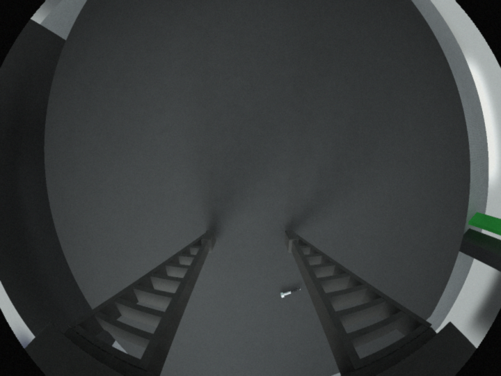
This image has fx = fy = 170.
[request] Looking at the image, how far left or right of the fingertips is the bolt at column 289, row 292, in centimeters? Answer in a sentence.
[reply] Laterally, the bolt at column 289, row 292 lies away from the gripper tips by 3.4cm to the right.
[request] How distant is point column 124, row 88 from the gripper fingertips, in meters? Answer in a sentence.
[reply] The distance from the fingertips to point column 124, row 88 is 0.168m.
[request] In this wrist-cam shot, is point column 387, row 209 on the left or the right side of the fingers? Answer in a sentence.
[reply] Relative to the gripper, point column 387, row 209 is on the right.
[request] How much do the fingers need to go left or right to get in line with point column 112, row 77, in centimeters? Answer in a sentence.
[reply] Measured sideways from the fingers, the position of point column 112, row 77 is 13.3cm to the left.
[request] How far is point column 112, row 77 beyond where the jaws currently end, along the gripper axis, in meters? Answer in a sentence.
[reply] In the gripper's forward direction, the gap from the tips to point column 112, row 77 measures 0.006m.
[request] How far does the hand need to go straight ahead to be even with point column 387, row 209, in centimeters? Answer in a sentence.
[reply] The forward offset of point column 387, row 209 from the gripper's fingertips along the tool axis is 0.7cm.
